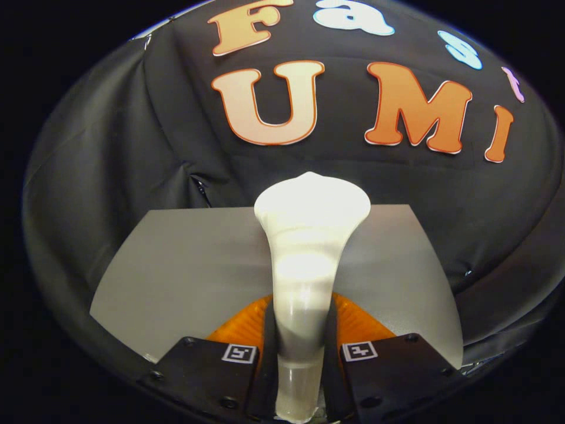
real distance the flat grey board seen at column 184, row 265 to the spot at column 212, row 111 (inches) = 25
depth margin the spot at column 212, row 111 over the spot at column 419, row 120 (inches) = 8
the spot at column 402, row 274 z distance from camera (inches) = 7
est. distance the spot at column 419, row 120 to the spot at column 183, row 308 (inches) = 27
